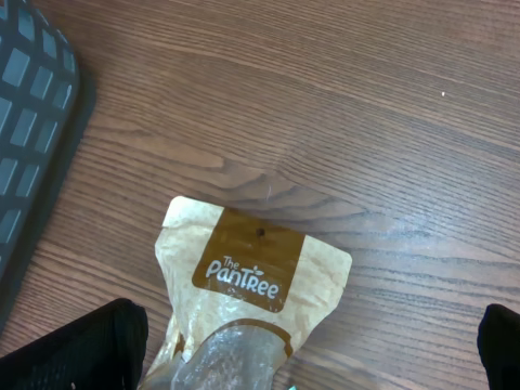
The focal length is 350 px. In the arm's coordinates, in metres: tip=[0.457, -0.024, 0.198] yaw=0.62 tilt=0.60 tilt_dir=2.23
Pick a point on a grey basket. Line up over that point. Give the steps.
Grey basket: pixel (20, 70)
Where the gripper would land: (313, 273)
Gap right in the picture ≈ -0.189 m
Gap up in the picture ≈ 0.129 m
Picture right, in the arm's axes = (cos(yaw), sin(yaw)) = (cos(0.62), sin(0.62)) = (0.814, 0.581)
Picture up, in the arm's axes = (-sin(yaw), cos(yaw)) = (-0.581, 0.814)
Move = gap right · picture right + gap up · picture up = -0.189 · (0.814, 0.581) + 0.129 · (-0.581, 0.814) = (-0.229, -0.005) m
Target = tip + move = (0.457, -0.024) + (-0.229, -0.005) = (0.228, -0.029) m
Length of the move = √((-0.229)² + (-0.005)²) = 0.229 m
Lined up before the move (within 0.02 m)? 0.229 ≥ 0.02, so no
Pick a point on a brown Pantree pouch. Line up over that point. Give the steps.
Brown Pantree pouch: pixel (256, 276)
Where the gripper would land: (313, 273)
Gap right in the picture ≈ -0.041 m
Gap up in the picture ≈ -0.002 m
Picture right, in the arm's axes = (cos(yaw), sin(yaw)) = (cos(0.62), sin(0.62)) = (0.814, 0.581)
Picture up, in the arm's axes = (-sin(yaw), cos(yaw)) = (-0.581, 0.814)
Move = gap right · picture right + gap up · picture up = -0.041 · (0.814, 0.581) + (-0.002) · (-0.581, 0.814) = (-0.032, -0.025) m
Target = tip + move = (0.457, -0.024) + (-0.032, -0.025) = (0.425, -0.049) m
Length of the move = √((-0.032)² + (-0.025)²) = 0.041 m
Lined up before the move (within 0.02 m)? 0.041 ≥ 0.02, so no
